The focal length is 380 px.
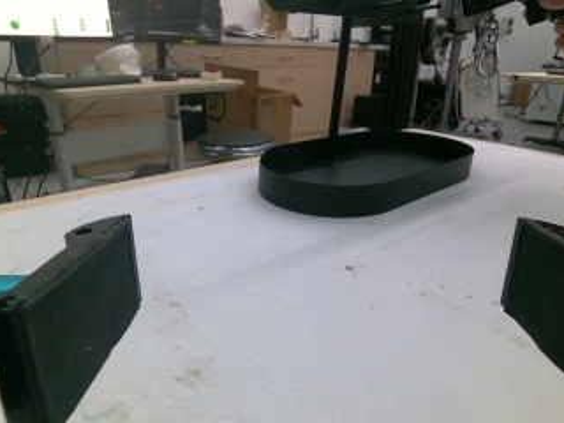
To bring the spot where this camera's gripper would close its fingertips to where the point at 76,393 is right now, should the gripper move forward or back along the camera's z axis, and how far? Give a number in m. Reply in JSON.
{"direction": "back", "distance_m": 0.051}

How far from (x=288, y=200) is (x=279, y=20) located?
2960 mm

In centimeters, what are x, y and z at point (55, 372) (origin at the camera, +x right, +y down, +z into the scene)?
(-3.4, 2.5, 5.8)

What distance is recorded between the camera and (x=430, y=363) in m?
0.18

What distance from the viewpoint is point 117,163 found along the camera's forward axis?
84.54 inches

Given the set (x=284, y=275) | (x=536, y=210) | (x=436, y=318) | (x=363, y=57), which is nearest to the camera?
(x=436, y=318)

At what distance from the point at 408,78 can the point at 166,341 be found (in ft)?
6.62

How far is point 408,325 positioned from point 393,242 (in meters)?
0.10

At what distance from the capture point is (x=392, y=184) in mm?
341

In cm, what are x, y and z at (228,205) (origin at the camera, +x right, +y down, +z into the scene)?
(-5.0, -0.6, 35.7)

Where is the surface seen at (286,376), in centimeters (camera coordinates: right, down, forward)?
(0.2, 7.4, 17.2)

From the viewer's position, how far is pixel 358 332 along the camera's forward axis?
200 mm

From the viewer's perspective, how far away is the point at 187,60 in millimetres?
2350

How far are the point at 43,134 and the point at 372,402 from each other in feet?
8.48

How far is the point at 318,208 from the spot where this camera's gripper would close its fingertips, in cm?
22.3

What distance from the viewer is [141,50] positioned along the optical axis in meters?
1.96

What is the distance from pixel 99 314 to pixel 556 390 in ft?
0.63

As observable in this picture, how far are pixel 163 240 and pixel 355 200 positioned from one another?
162mm

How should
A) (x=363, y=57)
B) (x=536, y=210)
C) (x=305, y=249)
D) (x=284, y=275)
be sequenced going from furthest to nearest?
(x=363, y=57) > (x=536, y=210) > (x=305, y=249) > (x=284, y=275)

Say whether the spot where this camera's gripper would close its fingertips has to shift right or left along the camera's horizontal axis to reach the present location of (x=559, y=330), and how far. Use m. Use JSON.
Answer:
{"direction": "right", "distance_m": 0.046}

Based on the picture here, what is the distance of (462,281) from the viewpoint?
0.25 m

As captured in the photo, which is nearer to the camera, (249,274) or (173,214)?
(249,274)

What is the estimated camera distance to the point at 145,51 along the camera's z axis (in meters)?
1.99

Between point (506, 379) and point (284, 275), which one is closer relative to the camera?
point (506, 379)

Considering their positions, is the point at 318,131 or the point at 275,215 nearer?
the point at 275,215

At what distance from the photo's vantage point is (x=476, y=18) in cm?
38.4

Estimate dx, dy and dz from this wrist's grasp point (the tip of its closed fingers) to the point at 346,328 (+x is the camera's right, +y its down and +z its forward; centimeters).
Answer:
(2.4, 5.5, 9.0)
